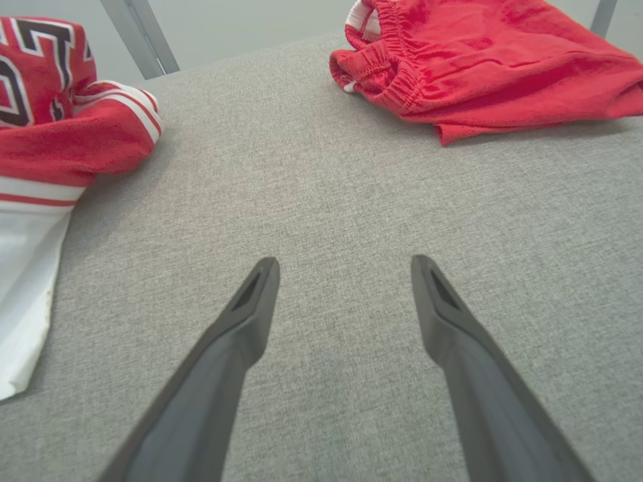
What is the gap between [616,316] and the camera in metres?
0.138

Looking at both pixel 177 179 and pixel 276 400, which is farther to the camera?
pixel 177 179

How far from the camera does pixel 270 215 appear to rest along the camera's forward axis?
7.58 inches

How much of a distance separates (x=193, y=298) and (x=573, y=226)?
198 millimetres

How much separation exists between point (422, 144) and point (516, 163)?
5.7 centimetres

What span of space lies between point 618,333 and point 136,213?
26.3 cm

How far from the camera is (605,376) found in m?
0.126

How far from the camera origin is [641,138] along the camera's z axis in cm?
19.2

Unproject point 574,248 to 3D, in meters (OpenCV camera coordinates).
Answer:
(0.125, 0.004, 0.157)

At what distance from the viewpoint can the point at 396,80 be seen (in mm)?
192

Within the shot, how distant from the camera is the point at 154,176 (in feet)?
0.747

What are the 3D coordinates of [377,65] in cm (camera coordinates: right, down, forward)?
(3.5, -11.1, 20.4)

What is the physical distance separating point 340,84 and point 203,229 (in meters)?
0.161

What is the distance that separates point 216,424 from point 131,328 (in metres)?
0.122

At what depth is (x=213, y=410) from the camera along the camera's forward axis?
0.219 feet

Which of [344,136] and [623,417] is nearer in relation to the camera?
[623,417]

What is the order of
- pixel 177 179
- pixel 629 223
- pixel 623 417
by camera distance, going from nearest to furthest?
pixel 623 417 → pixel 629 223 → pixel 177 179

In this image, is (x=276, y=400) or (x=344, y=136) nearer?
(x=276, y=400)

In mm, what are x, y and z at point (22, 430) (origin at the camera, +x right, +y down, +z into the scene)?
(-134, 85, 143)

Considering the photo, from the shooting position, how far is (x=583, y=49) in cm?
19.1

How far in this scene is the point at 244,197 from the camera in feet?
0.668

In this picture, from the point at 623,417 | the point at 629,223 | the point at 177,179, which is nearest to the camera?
the point at 623,417
